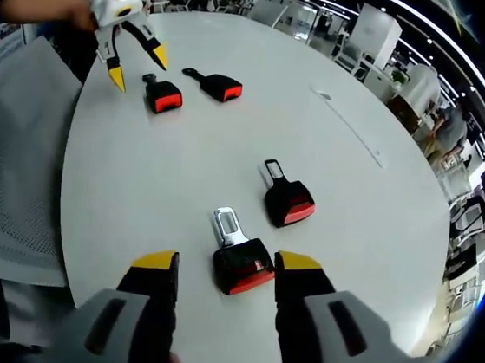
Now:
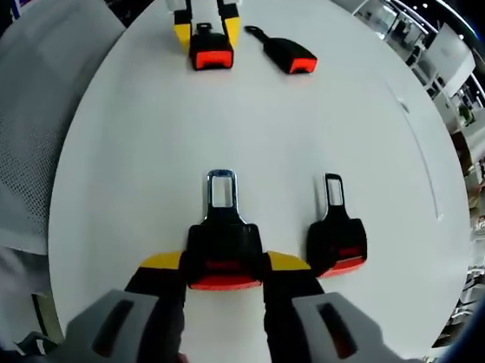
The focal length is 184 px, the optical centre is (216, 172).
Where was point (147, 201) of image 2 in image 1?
[148, 211]
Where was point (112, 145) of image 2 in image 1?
[108, 180]
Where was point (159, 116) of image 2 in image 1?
[138, 153]
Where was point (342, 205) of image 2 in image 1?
[282, 177]
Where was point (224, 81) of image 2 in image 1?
[178, 118]
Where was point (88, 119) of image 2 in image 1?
[79, 165]
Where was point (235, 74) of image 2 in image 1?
[185, 110]
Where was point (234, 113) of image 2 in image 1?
[191, 140]
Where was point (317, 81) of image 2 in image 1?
[249, 99]
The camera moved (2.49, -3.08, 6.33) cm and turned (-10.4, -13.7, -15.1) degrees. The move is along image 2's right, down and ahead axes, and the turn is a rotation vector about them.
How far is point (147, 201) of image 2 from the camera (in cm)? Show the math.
Same point in image 1: (148, 211)
Lens distortion: too large to triangulate
Estimated depth ~ 14.1 cm
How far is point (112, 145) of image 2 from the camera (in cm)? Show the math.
Same point in image 1: (108, 180)
Lens distortion: too large to triangulate
Estimated depth ~ 15.9 cm
